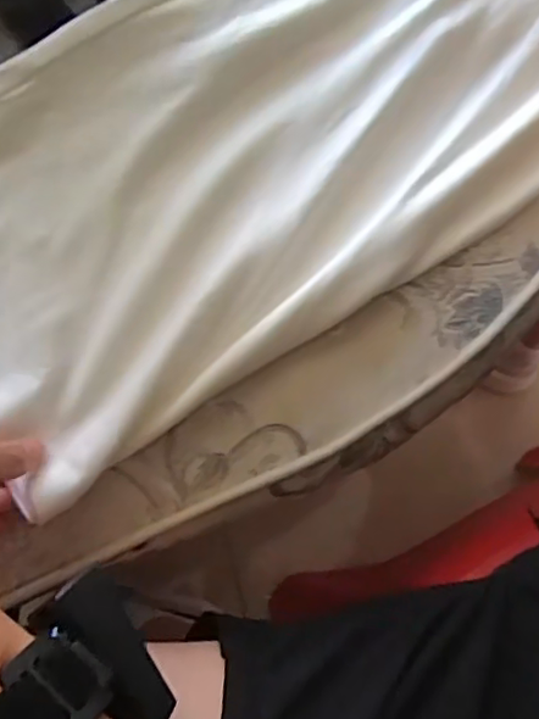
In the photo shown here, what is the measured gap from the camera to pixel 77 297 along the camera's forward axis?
1.329 feet

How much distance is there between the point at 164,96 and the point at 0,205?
120mm

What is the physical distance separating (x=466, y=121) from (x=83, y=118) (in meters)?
0.241

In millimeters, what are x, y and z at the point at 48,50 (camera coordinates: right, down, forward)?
(-132, -183, 412)

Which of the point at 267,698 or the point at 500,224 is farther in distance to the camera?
the point at 500,224

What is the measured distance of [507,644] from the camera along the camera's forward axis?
0.353 m

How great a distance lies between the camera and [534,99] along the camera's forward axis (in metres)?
0.475

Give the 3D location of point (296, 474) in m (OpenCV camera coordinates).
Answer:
(0.016, 0.068, 0.419)

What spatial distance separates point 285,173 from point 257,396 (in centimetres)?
13.9

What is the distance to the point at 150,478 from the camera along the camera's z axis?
0.404 meters

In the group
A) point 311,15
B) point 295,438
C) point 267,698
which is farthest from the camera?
point 311,15

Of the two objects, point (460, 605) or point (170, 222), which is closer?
point (460, 605)

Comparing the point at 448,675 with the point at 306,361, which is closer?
the point at 448,675

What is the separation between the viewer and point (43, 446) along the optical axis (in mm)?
375

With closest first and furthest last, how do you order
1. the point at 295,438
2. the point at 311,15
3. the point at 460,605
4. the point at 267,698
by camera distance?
the point at 267,698, the point at 460,605, the point at 295,438, the point at 311,15

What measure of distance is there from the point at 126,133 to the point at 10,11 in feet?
0.342

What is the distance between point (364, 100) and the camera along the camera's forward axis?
450mm

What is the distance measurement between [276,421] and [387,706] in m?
0.160

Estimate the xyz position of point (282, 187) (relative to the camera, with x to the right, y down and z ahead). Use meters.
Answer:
(0.007, -0.105, 0.432)

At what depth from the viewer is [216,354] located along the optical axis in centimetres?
40.2

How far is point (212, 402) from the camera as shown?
16.12 inches

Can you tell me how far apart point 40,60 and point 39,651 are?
332mm

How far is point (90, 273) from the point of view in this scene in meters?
0.411
